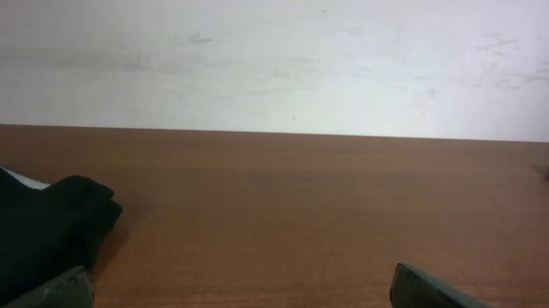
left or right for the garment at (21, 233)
left
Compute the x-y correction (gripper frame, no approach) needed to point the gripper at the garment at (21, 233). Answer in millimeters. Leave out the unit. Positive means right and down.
(-196, 95)
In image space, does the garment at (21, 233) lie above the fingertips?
yes
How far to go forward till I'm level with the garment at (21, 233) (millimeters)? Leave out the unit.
147
